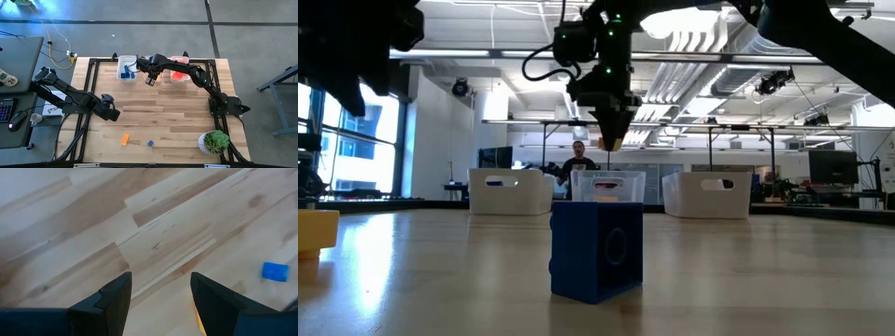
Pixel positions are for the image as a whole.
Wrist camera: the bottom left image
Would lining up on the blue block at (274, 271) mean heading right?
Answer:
Yep
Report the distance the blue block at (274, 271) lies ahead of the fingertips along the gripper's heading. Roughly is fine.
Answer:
Roughly 16 centimeters
